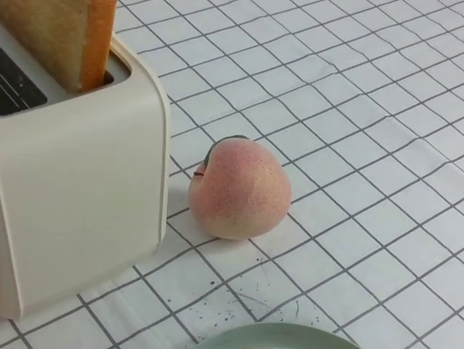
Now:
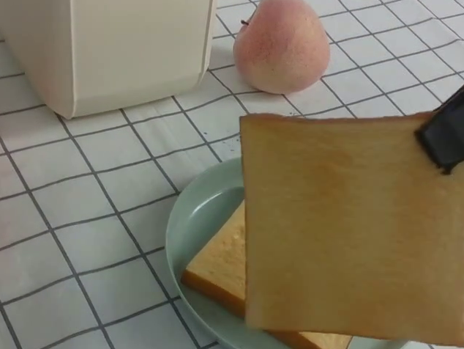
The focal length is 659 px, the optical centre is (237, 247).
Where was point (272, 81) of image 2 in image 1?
[235, 232]
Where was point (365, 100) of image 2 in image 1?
[333, 228]
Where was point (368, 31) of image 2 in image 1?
[323, 142]
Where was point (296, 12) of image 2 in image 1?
[253, 162]
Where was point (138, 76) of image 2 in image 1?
[91, 266]
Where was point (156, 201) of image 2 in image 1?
out of view
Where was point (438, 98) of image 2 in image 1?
[405, 213]
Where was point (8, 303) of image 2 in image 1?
out of view
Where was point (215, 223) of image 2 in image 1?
out of view
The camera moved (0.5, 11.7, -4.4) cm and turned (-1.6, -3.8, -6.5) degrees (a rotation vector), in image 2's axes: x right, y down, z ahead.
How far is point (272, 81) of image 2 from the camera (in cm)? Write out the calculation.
Same point in image 1: (235, 232)
Lens distortion: small
With the camera's turn undone = (235, 232) rotated by (1.6, 3.8, 6.5) degrees = (281, 216)
Disparity in y = 216 - 81 = 135 px
Pixels from centre = 216 - 247 = -31 px
Depth = (focal length * move down - pixels from centre * move ahead) / disparity = (659 * 11.7 - (-31) * (-4.4)) / 135 = (7710.3 - 136.4) / 135 = 7573.9 / 135 = 56.1 cm
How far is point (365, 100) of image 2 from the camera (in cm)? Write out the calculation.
Same point in image 1: (333, 228)
Lens distortion: small
With the camera's turn undone = (333, 228) rotated by (1.6, 3.8, 6.5) degrees = (381, 223)
Disparity in y = 223 - 100 = 123 px
Pixels from centre = 223 - 247 = -24 px
Depth = (focal length * move down - pixels from centre * move ahead) / disparity = (659 * 11.7 - (-24) * (-4.4)) / 123 = (7710.3 - 105.6) / 123 = 7604.7 / 123 = 61.8 cm
